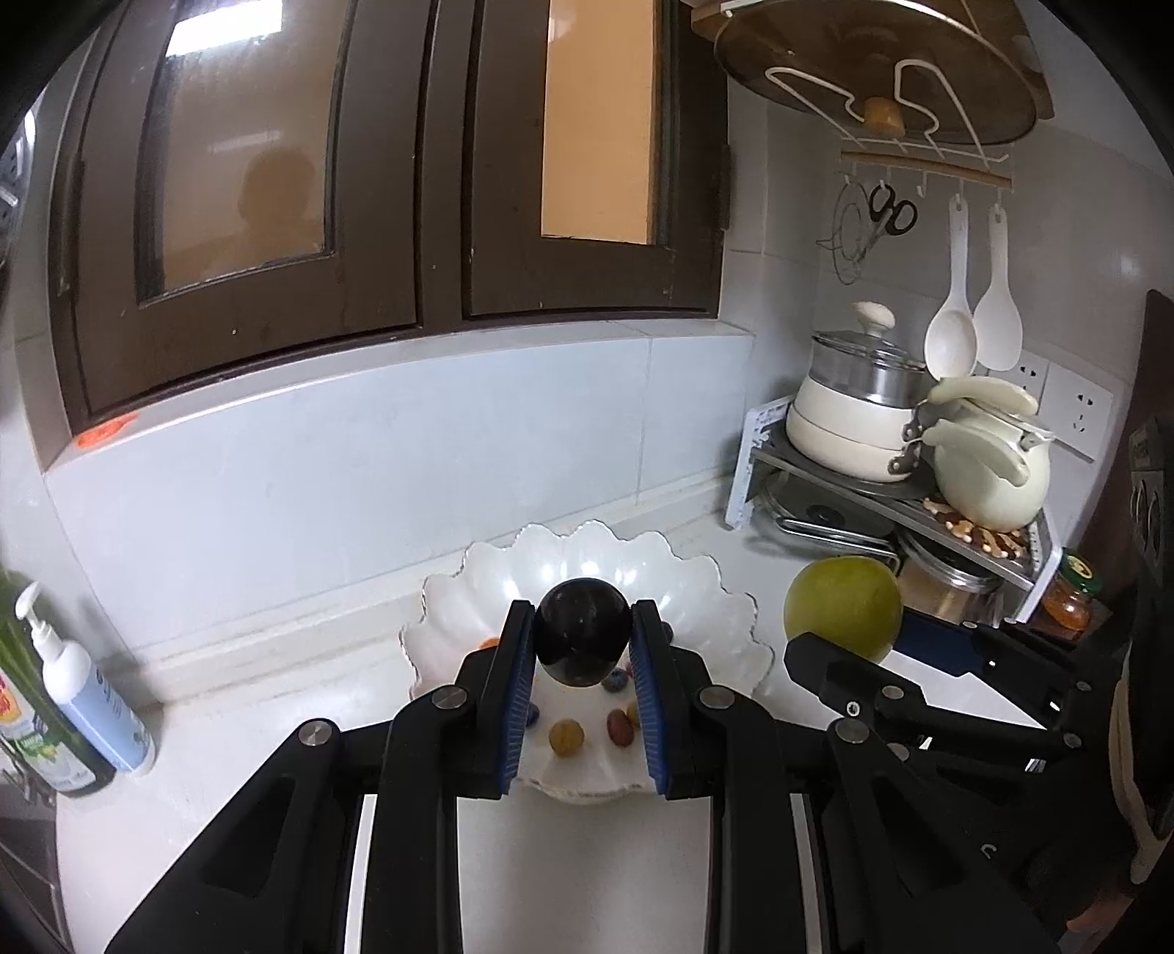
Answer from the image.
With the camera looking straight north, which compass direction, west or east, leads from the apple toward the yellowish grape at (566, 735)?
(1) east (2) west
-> 2
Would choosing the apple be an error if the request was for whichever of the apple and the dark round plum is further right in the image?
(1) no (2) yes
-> 1
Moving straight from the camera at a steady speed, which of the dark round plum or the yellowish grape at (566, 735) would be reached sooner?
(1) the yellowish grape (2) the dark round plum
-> 2
